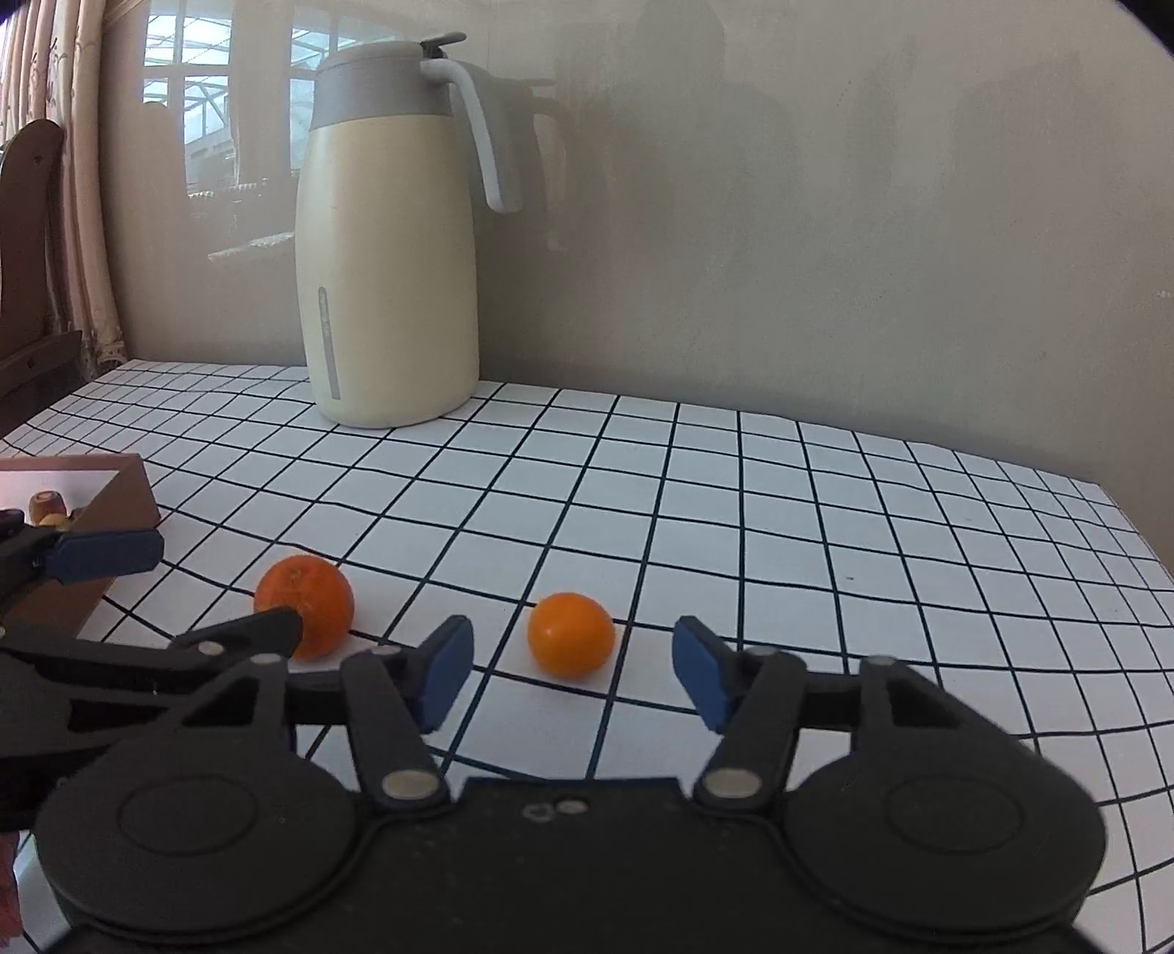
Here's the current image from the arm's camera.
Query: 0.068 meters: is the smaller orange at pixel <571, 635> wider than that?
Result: No
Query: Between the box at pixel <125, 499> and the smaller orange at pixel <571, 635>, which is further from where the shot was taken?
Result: The box
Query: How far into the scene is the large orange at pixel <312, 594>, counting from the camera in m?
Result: 0.185 meters
